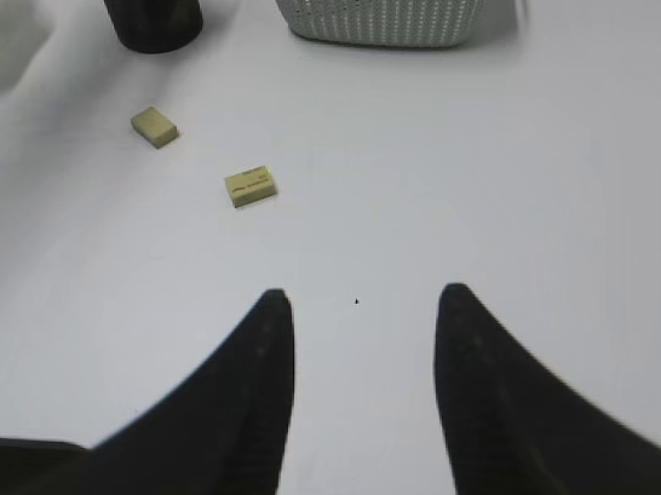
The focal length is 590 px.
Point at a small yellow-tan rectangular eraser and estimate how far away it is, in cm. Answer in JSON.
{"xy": [251, 185], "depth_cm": 41.7}
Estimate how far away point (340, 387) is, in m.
0.340
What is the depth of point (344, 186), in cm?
43.0
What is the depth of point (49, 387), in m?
0.342
